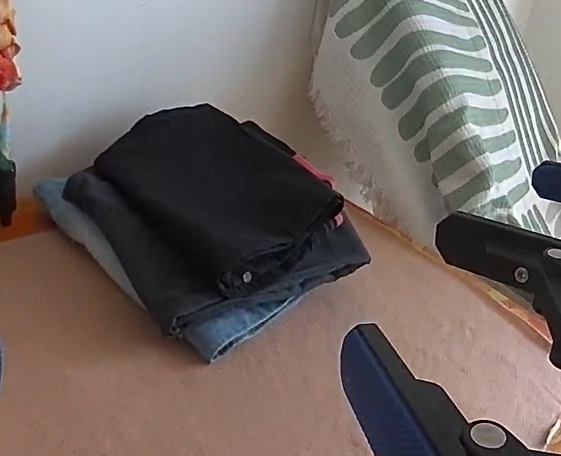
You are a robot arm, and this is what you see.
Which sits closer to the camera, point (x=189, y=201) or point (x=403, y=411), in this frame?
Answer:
Point (x=403, y=411)
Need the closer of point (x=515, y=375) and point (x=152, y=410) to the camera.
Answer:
Point (x=152, y=410)
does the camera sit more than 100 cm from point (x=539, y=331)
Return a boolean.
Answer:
False
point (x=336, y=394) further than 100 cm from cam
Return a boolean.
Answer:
False
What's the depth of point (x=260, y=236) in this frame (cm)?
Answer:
45.2 cm
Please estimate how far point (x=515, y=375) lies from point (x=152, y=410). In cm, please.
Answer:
37.6 cm
